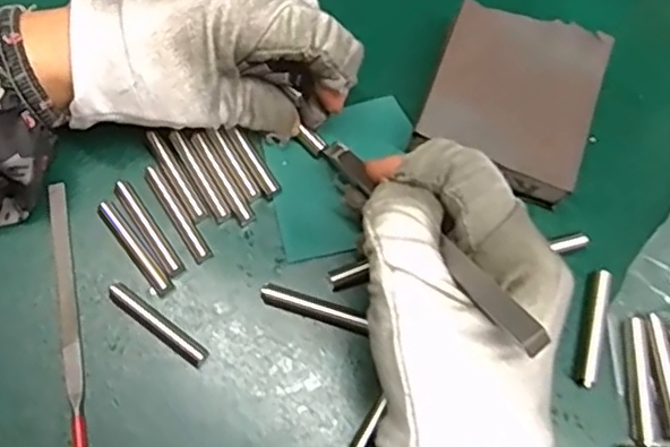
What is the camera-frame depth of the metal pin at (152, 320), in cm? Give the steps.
Edge pixels: (109, 286), (204, 362)
Actual size across the line of sight ≈ 5.0 cm
Size in pixels = sqrt((204 - 109)^2 + (362 - 286)^2) = 122 px
Focal length ≈ 680 px
Depth = focal length * actual size / size in pixels = 680 * 5.0 / 122 = 27.9 cm
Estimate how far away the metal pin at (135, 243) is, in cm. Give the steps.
Edge pixels: (100, 203), (168, 292)
Actual size across the line of sight ≈ 4.8 cm
Size in pixels = sqrt((168 - 100)^2 + (292 - 203)^2) = 112 px
Depth = focal length * actual size / size in pixels = 680 * 4.8 / 112 = 29.1 cm
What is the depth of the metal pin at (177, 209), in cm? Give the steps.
Edge pixels: (148, 166), (205, 260)
Actual size across the line of sight ≈ 4.8 cm
Size in pixels = sqrt((205 - 148)^2 + (260 - 166)^2) = 110 px
Depth = focal length * actual size / size in pixels = 680 * 4.8 / 110 = 29.7 cm
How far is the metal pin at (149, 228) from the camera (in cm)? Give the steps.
Edge pixels: (117, 182), (179, 274)
Actual size across the line of sight ≈ 4.8 cm
Size in pixels = sqrt((179 - 117)^2 + (274 - 182)^2) = 111 px
Depth = focal length * actual size / size in pixels = 680 * 4.8 / 111 = 29.4 cm
